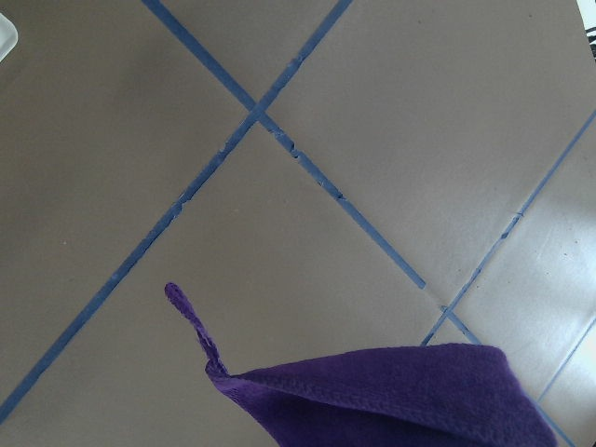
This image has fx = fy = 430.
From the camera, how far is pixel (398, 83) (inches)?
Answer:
17.6 in.
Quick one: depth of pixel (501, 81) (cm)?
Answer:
52.3 cm.
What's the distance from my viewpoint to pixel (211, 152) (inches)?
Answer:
14.6 in.
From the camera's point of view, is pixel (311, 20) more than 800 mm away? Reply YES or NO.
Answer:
NO.
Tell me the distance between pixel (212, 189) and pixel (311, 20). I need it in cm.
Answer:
17.2 cm.
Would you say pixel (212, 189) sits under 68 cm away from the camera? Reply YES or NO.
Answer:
YES.
